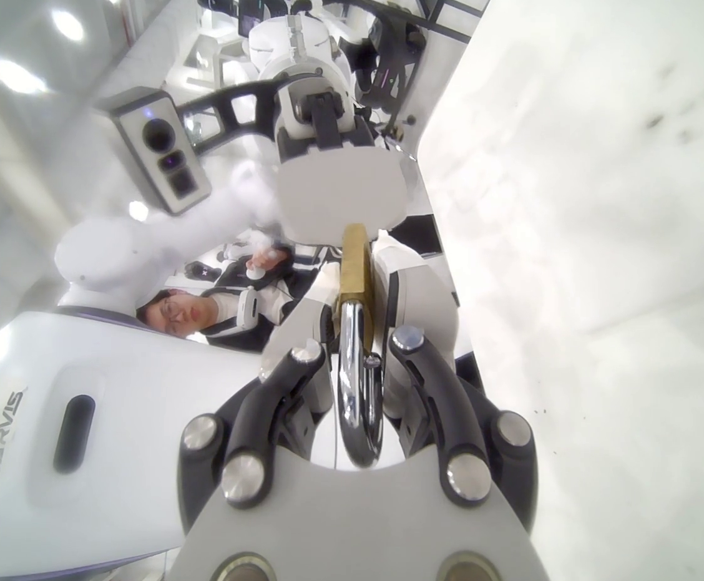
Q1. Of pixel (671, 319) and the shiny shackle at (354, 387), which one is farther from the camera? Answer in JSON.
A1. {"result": "pixel (671, 319)"}

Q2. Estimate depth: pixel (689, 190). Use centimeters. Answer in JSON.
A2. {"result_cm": 15.0}

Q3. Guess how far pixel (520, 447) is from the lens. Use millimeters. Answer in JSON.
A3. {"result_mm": 66}

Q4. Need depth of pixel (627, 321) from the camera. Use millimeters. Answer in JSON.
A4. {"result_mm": 186}

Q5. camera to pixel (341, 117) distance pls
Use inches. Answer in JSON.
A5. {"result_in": 5.9}

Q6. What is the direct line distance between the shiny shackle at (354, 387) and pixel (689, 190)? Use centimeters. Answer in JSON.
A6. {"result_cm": 22.2}

